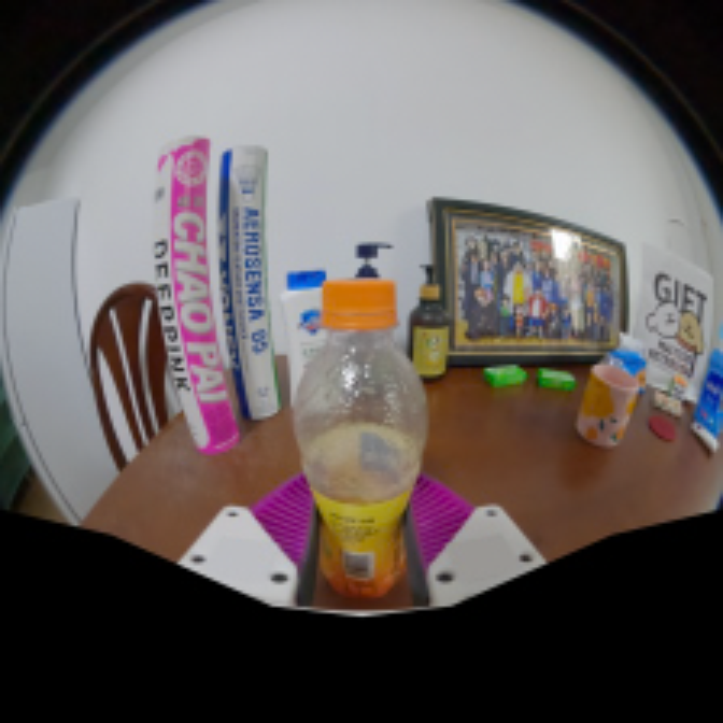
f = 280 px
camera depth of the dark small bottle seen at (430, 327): 18 in
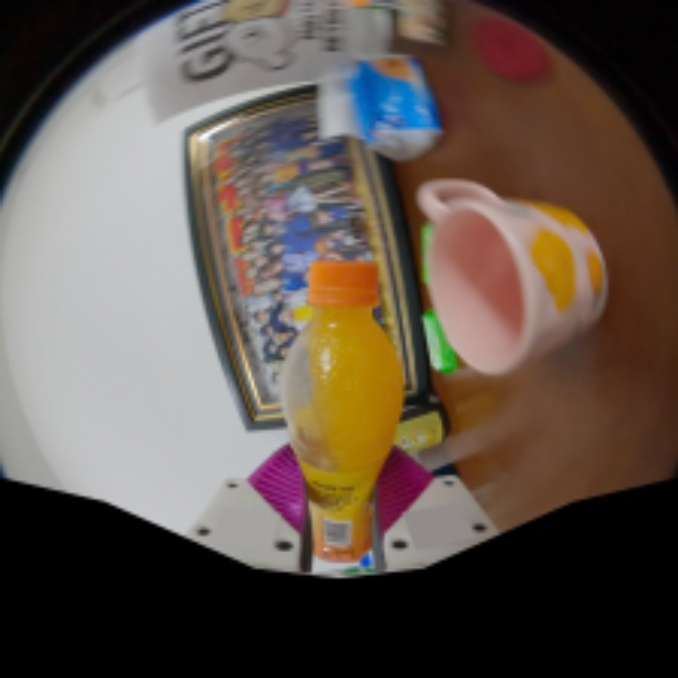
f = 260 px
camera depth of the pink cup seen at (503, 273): 6 in
